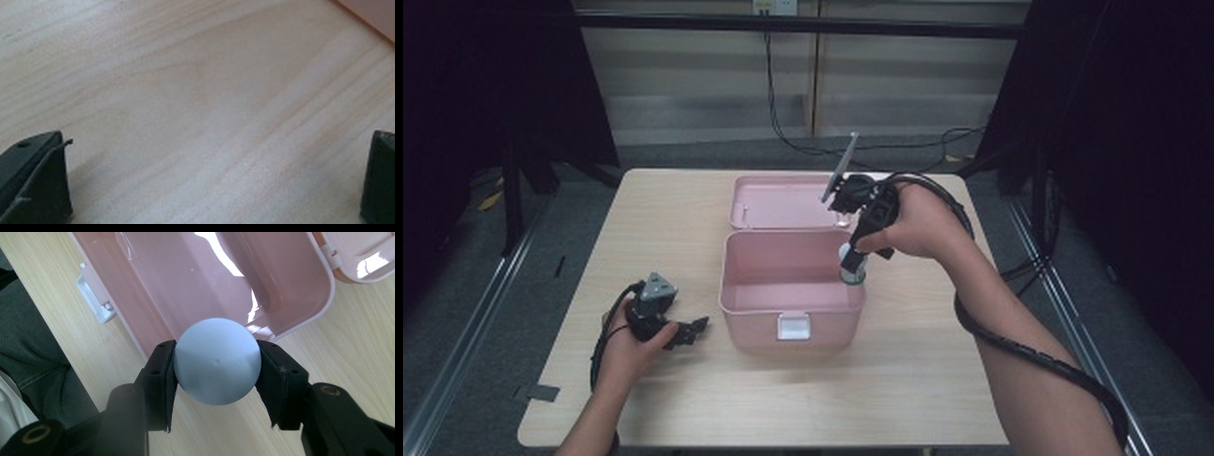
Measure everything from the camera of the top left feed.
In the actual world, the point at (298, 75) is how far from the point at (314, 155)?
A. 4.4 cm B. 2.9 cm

B

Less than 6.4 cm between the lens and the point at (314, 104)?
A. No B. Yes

A

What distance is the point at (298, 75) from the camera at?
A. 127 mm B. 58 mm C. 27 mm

A

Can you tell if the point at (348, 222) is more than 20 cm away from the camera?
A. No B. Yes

A

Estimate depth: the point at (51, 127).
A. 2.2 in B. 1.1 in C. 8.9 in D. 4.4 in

D

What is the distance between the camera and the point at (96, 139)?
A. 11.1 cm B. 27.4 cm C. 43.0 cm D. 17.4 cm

A

